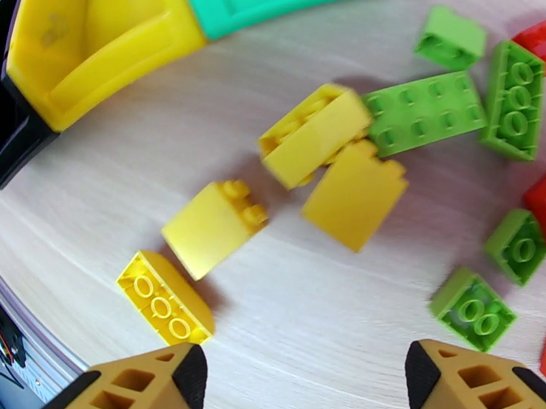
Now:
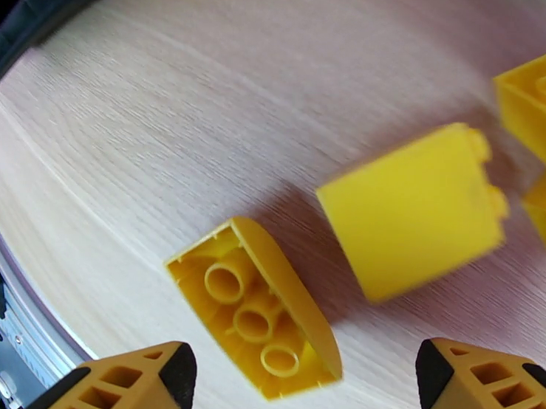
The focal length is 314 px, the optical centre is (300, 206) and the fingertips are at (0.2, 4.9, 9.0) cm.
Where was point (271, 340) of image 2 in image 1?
[172, 316]
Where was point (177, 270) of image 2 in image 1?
[122, 283]
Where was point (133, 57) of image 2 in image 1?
[86, 169]
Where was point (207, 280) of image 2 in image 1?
[136, 286]
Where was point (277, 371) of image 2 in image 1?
[180, 336]
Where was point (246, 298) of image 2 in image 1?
[155, 293]
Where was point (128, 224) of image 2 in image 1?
[101, 268]
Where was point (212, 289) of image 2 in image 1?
[139, 291]
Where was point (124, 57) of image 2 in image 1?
[82, 170]
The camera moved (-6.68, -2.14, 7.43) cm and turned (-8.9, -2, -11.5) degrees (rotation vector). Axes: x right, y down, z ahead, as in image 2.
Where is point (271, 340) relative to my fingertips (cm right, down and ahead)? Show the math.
Same point in image 1: (172, 316)
Lens distortion: small
Corrected for the turn = (172, 316) rotated by (8.9, 2, 11.5) degrees = (175, 238)
Parallax in y = 238 - 340 = -102 px
Pixels from centre = 238 - 206 = 32 px
Depth = (focal length · move down - pixels from centre · move ahead) / parallax = (314 · (-2.14) - 32 · 7.43) / (-102) = (-671.96 - 237.76) / (-102) = -909.72 / (-102) = 8.9 cm
Right of the camera ≈ -0.9 cm
Down from the camera ≈ 4.1 cm
From the fingertips = (right, down, depth) - fingertips = (-0.9, 4.1, 8.9) - (0.2, 4.9, 9.0) = (-1.1, -0.8, -0.1) cm
Is that point where the fingertips would close? yes
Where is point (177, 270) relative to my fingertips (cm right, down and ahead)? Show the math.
Same point in image 1: (122, 283)
Lens distortion: too large to triangulate
Depth ≈ 9.3 cm
Right of the camera ≈ -4.0 cm
Down from the camera ≈ 2.1 cm
From the fingertips = (right, down, depth) - fingertips = (-4.0, 2.1, 9.3) - (0.2, 4.9, 9.0) = (-4.2, -2.8, 0.3) cm
Is that point where the fingertips would close? no
